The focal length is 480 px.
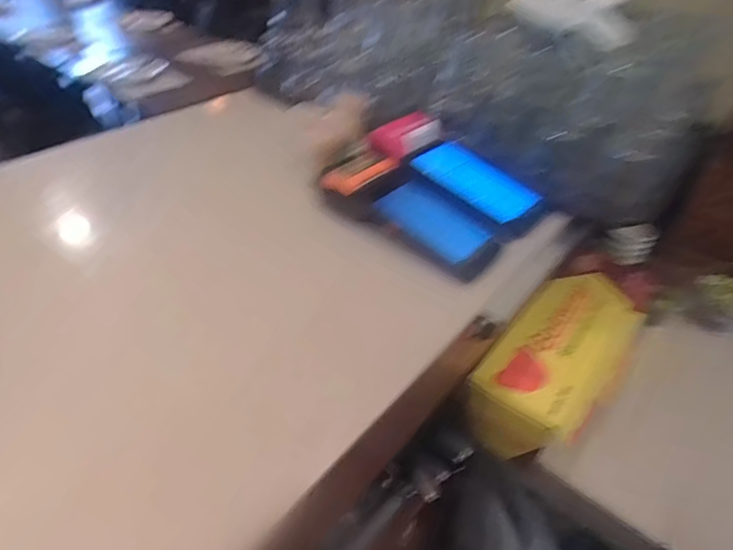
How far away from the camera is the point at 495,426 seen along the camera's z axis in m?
0.60

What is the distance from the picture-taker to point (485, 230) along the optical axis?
0.53 meters

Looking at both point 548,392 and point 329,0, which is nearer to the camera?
point 548,392

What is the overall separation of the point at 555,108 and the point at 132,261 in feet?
1.96

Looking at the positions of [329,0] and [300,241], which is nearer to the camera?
[300,241]

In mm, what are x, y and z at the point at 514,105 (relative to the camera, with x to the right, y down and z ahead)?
(189, -216, 607)

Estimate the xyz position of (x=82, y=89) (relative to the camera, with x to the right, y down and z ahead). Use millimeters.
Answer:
(-1158, -755, 1942)

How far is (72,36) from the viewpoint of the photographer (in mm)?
2046

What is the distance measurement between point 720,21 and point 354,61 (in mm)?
463

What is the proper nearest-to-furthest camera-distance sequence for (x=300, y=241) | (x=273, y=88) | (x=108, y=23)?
(x=300, y=241) → (x=273, y=88) → (x=108, y=23)

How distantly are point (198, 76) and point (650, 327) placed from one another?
177.5cm

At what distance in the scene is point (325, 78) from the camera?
2.507 ft

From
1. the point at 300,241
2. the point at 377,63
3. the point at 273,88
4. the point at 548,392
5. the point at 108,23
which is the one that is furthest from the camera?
the point at 108,23

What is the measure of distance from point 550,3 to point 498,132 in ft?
0.64

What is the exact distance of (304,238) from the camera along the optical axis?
24.33 inches

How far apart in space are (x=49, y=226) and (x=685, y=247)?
954 millimetres

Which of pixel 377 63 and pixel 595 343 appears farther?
pixel 377 63

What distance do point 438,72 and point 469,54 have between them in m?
0.07

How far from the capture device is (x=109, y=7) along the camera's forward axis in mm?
2275

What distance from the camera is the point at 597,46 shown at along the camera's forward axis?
0.55 metres

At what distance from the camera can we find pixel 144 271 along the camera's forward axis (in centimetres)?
65.7

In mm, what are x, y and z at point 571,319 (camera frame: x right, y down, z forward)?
(278, 60, 644)

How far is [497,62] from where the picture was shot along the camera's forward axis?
626mm
